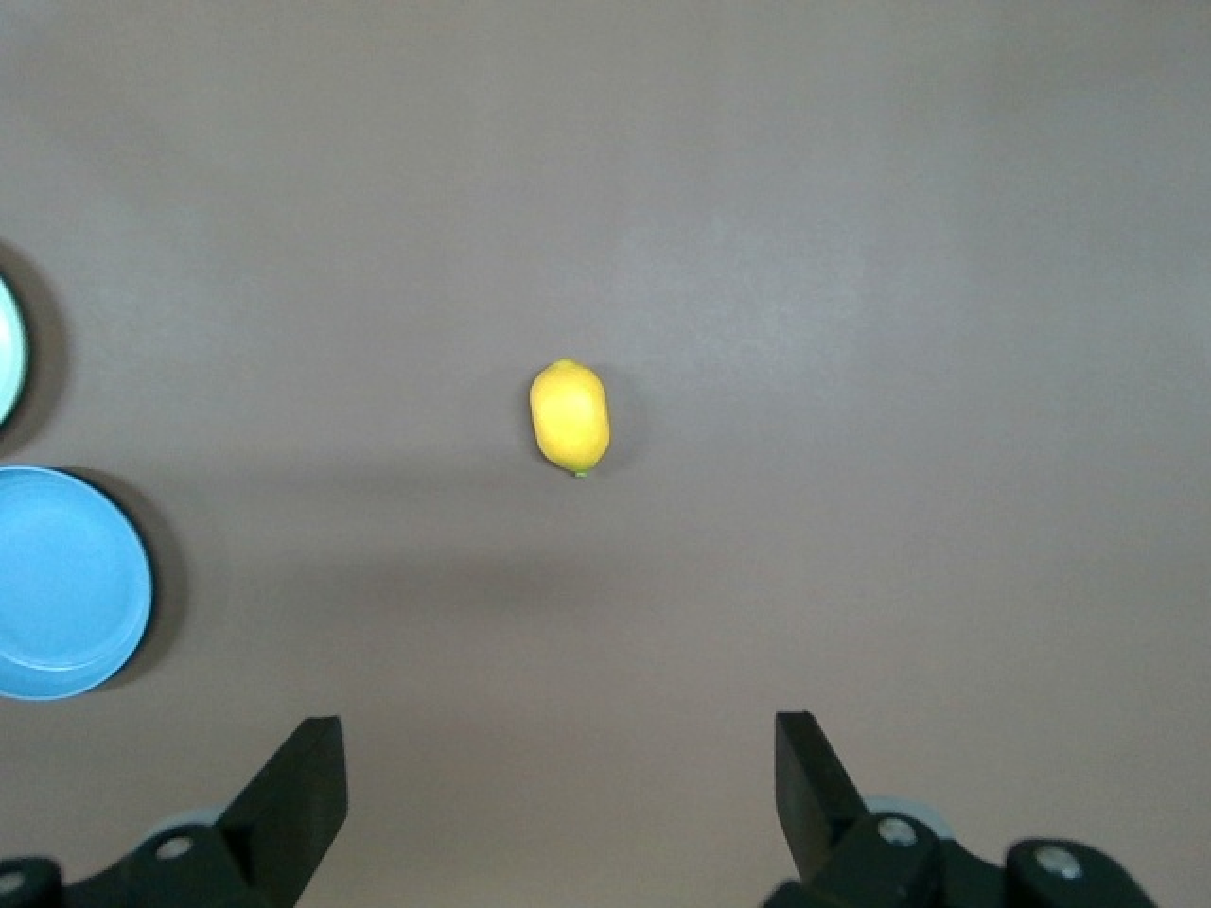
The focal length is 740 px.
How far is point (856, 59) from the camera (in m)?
0.56
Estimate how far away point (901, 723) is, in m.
0.62
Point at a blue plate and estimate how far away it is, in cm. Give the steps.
Location: (72, 557)
Endpoints: (76, 479), (76, 693)
Span in pixels = 693 - 479 = 214 px
Real span ≈ 18.2 cm
Distance from the camera = focal length × real span / span in pixels = 740 × 18.2 / 214 = 62.9 cm
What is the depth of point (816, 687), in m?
0.62
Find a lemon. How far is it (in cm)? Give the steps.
Location: (570, 411)
Endpoints: (562, 359), (578, 476)
Span in pixels = √((578 - 562)² + (476 - 359)²) = 118 px
Real span ≈ 9.0 cm
Distance from the camera = focal length × real span / span in pixels = 740 × 9.0 / 118 = 56.4 cm
